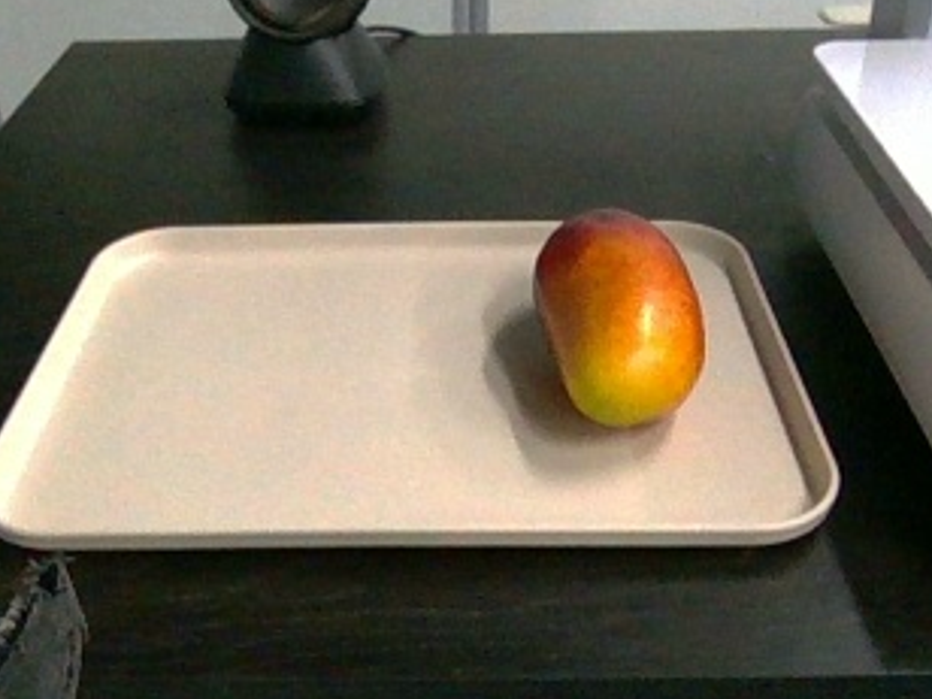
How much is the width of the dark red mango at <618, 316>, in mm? 58 mm
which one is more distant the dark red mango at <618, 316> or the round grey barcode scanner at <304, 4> the round grey barcode scanner
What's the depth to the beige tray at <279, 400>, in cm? 48.6 cm
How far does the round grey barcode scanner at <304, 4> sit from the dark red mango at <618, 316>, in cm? 35.6 cm
